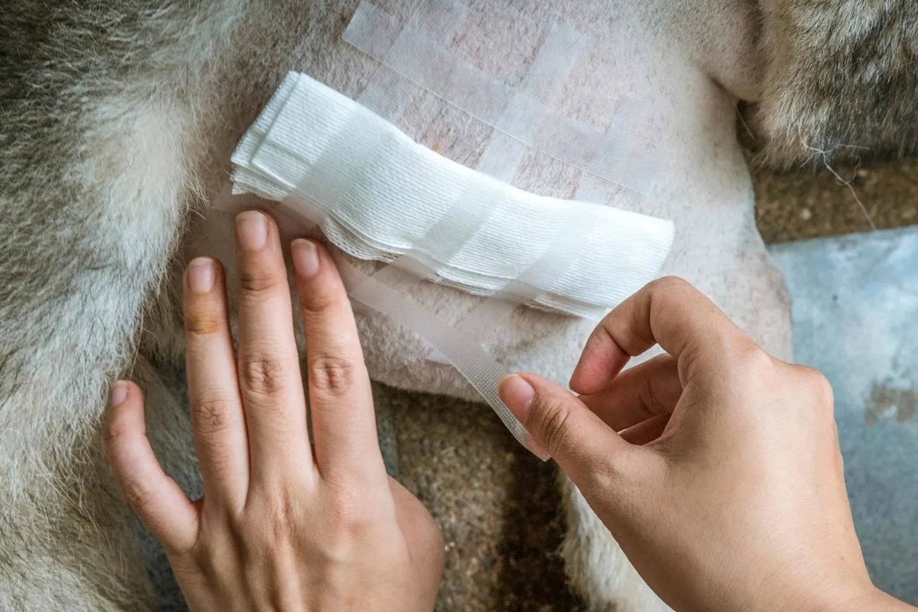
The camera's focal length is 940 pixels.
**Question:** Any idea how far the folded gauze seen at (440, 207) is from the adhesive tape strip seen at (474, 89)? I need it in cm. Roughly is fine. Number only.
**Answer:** 4

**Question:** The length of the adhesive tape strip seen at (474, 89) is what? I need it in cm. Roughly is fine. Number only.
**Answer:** 10

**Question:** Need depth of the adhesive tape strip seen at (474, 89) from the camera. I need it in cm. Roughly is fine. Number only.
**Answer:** 32

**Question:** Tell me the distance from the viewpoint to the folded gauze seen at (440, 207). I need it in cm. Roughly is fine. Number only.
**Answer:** 32

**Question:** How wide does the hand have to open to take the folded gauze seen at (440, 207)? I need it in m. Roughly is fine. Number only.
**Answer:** 0.04

